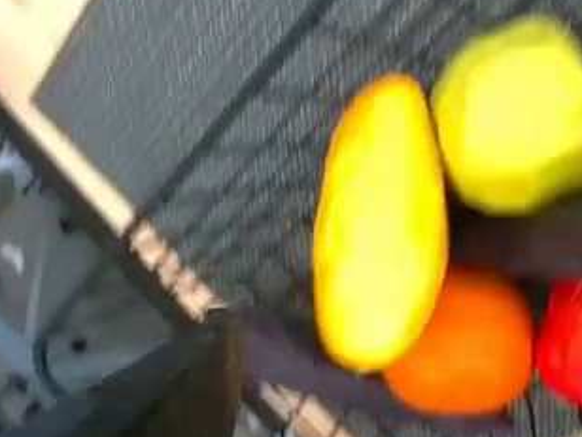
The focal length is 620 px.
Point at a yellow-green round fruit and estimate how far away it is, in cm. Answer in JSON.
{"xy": [520, 112], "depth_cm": 22.5}
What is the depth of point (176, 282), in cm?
37.9
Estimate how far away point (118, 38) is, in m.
0.343
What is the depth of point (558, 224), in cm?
23.7
